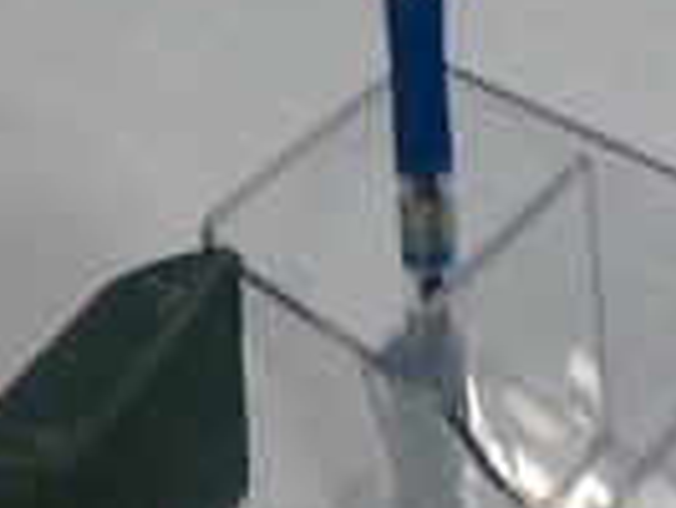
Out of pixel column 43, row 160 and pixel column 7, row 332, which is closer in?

I'd say pixel column 7, row 332.

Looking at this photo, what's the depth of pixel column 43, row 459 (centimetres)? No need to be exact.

Around 7 cm.

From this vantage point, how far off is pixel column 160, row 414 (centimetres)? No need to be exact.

I'd say 8 cm.

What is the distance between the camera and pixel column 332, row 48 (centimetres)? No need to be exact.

Somewhere near 40 cm.

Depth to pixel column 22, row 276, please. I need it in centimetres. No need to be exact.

Close to 36 cm.

